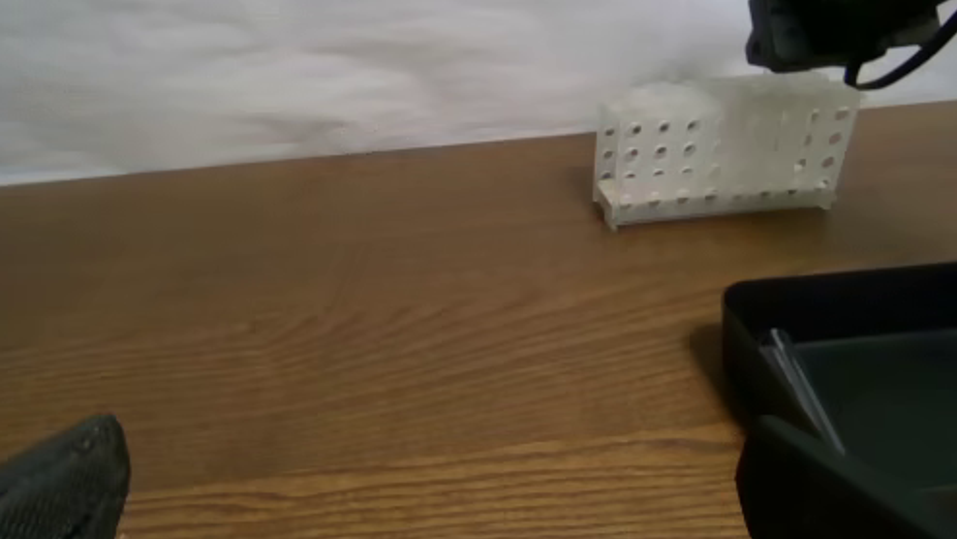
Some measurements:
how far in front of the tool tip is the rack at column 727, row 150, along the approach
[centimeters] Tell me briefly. Still 37.8 cm.
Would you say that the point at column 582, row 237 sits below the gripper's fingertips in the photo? No.
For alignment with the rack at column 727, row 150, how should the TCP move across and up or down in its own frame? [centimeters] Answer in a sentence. The gripper should go 19.6 cm right and 8.4 cm down.
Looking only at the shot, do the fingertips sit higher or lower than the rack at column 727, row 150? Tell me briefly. The fingertips are lower in the shot.
